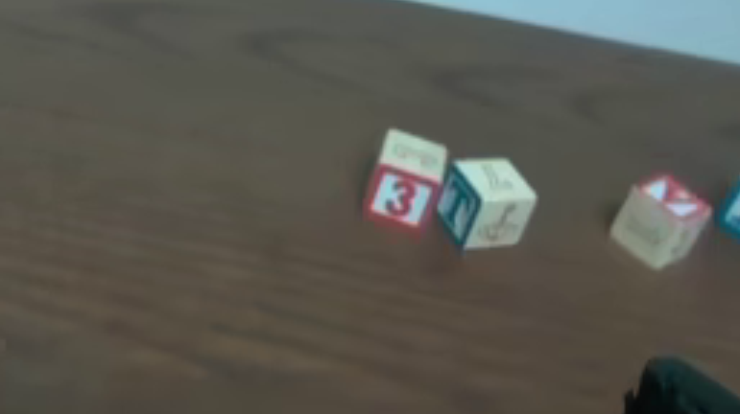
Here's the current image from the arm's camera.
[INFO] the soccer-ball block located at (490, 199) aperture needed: 42 mm
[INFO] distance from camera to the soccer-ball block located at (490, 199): 409 mm
